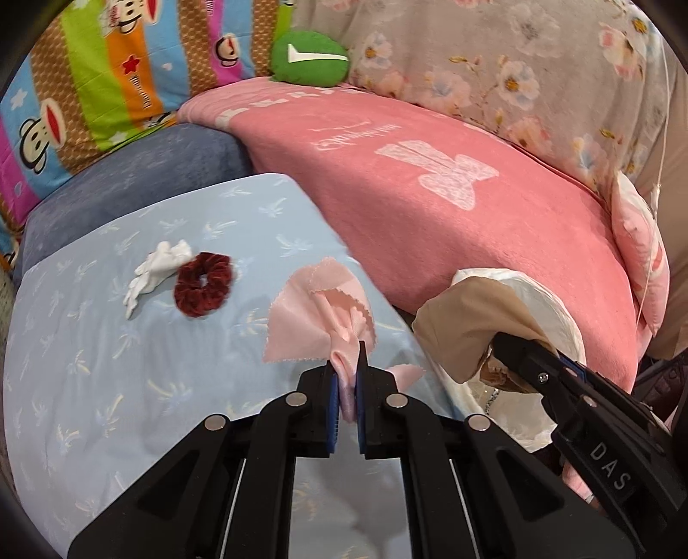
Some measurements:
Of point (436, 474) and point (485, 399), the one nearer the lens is point (436, 474).
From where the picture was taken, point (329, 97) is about 28.9 inches away.
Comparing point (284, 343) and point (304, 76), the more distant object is point (304, 76).
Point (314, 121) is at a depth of 21.8 inches.
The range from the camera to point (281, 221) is 14.6 inches.
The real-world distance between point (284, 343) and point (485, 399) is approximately 15.4 inches.
